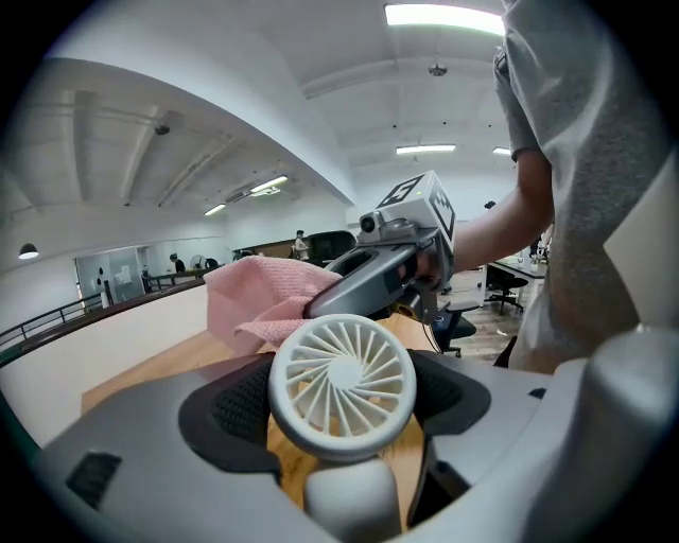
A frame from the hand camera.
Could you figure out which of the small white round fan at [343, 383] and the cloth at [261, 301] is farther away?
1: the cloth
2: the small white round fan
1
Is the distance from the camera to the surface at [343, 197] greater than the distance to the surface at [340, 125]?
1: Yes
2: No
1
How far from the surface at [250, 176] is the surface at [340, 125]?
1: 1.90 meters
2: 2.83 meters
2
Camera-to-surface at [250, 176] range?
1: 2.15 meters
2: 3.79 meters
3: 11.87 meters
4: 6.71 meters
2
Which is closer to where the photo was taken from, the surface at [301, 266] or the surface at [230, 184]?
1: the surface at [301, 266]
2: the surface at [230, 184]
1
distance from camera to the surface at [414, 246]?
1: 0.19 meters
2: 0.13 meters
2
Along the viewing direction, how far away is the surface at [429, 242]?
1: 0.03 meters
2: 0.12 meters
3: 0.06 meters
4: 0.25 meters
2
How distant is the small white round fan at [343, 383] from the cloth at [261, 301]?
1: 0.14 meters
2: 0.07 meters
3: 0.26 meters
2
